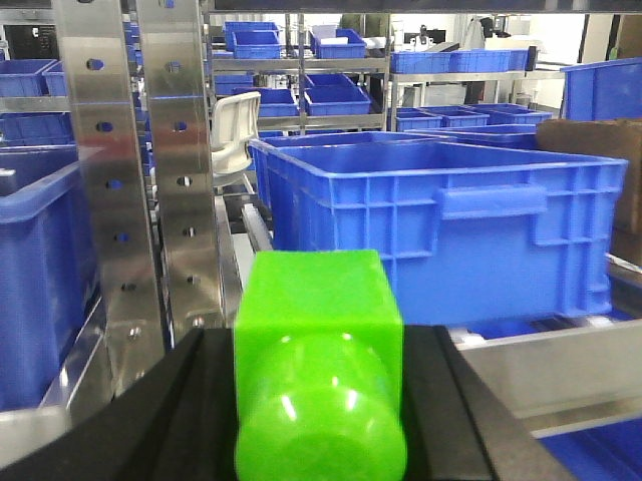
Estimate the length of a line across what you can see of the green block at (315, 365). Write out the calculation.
Real span ≈ 3.1 cm
Edges: (235, 366), (402, 365)
Span in the image = √((402 - 235)² + (366 - 365)²) = 167 px
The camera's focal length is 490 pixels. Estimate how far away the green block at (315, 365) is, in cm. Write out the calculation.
Depth = focal length × real span / span in the image = 490 × 3.1 / 167 = 9.1 cm
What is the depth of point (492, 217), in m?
0.467
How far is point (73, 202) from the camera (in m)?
0.502
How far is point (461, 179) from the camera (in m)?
0.443
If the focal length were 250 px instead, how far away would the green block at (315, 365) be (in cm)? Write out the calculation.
Depth = focal length × real span / span in the image = 250 × 3.1 / 167 = 4.6 cm
